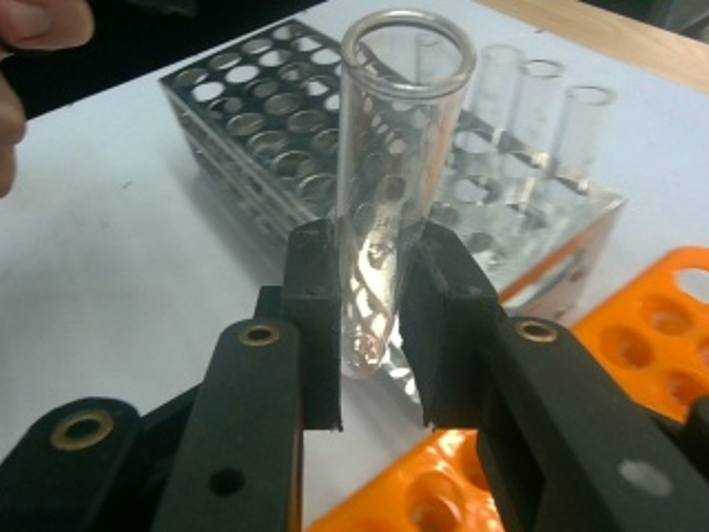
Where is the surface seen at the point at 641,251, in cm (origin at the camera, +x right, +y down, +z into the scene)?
(15.3, -0.8, 26.2)

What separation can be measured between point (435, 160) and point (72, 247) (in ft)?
1.01

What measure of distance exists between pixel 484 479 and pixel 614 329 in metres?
0.08

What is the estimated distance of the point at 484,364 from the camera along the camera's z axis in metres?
0.08

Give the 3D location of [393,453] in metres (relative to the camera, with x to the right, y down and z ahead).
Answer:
(0.017, 0.081, 0.208)

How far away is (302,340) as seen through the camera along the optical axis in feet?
0.26

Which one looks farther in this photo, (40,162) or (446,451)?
(40,162)

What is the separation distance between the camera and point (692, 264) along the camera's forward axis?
196 millimetres

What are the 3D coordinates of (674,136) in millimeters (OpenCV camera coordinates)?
(206, -84, 318)

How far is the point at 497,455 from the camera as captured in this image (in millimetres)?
75

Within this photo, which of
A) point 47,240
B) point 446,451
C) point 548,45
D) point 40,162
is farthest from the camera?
point 548,45

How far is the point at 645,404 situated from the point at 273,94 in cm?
22.3

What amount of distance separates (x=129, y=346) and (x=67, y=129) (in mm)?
249

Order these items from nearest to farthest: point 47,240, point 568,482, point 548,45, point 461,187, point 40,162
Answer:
point 568,482 → point 461,187 → point 47,240 → point 40,162 → point 548,45

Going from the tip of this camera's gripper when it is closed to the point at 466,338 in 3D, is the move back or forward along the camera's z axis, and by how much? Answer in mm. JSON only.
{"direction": "back", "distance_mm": 32}

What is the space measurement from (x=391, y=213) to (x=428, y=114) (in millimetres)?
19

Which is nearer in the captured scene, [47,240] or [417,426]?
[417,426]

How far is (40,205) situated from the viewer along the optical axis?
33.9 cm

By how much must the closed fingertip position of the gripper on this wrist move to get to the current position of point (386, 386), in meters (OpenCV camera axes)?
(0.011, 0.049, 0.115)

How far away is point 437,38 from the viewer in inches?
2.83

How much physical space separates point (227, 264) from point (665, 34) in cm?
43.5

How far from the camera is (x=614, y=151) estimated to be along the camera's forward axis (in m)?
0.31

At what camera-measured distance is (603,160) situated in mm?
309

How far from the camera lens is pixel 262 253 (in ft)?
0.95

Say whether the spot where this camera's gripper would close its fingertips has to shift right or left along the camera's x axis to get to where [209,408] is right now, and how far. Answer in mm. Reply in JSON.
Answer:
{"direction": "left", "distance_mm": 21}

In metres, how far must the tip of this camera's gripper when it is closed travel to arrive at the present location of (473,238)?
0.09

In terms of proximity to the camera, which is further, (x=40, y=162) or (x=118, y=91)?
(x=118, y=91)
